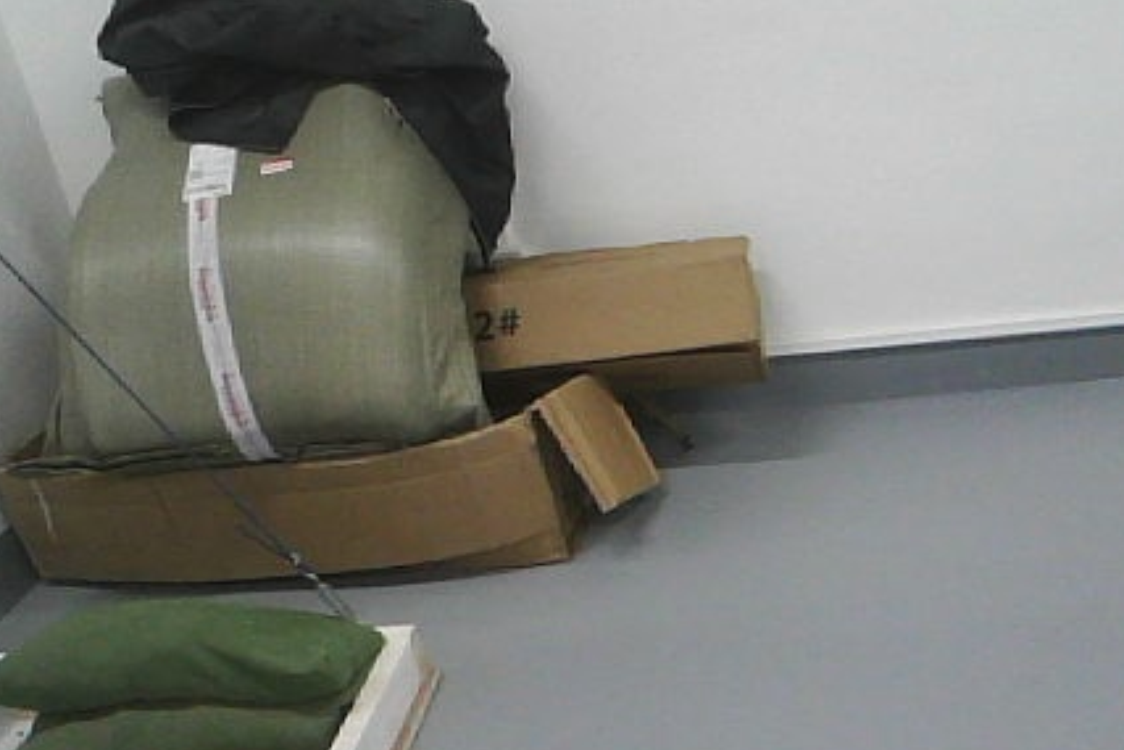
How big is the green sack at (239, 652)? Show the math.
Real size ~ 45.9 cm
Edge pixels: (0, 658), (379, 649)
Apparent size = sqrt((379 - 0)**2 + (658 - 649)**2) = 379 px
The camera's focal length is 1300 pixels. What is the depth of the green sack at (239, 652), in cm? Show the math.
Depth = focal length * real size / apparent size = 1300 * 45.9 / 379 = 157.4 cm
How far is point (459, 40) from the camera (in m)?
2.03
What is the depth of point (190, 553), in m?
2.10
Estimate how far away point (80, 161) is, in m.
2.40
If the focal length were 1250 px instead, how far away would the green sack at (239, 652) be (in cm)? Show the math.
Depth = focal length * real size / apparent size = 1250 * 45.9 / 379 = 151.4 cm
